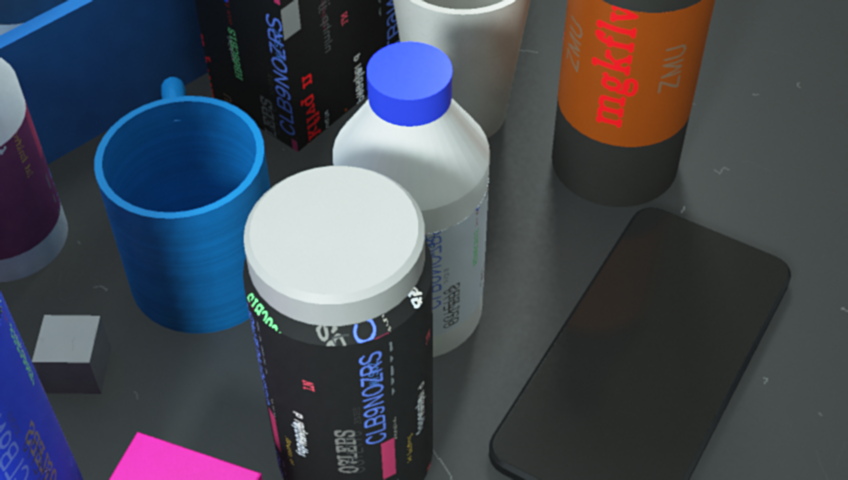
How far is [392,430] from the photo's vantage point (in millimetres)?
429

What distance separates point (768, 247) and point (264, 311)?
0.267 metres

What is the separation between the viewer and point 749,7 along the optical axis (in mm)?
665

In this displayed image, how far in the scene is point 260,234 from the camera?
15.12 inches

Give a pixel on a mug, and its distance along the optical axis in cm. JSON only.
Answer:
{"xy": [181, 175], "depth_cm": 54.6}

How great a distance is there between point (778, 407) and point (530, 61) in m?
0.226

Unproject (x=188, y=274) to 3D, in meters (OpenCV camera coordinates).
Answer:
(-0.094, 0.014, 0.499)

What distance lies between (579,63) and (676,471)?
0.173 m

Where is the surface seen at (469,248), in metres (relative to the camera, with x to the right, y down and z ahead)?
(0.018, 0.003, 0.481)

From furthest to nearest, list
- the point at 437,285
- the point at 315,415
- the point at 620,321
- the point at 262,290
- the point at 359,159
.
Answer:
1. the point at 620,321
2. the point at 437,285
3. the point at 359,159
4. the point at 315,415
5. the point at 262,290

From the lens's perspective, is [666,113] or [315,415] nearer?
[315,415]

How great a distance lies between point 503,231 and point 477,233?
0.087 meters

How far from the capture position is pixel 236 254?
50.2 cm

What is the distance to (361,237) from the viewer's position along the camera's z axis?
0.383 meters

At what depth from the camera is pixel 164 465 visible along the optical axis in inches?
16.57

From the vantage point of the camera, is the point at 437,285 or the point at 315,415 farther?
the point at 437,285

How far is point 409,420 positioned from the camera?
1.420 ft

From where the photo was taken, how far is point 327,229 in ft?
1.263

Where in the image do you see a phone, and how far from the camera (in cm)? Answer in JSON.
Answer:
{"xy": [644, 358], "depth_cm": 51.1}
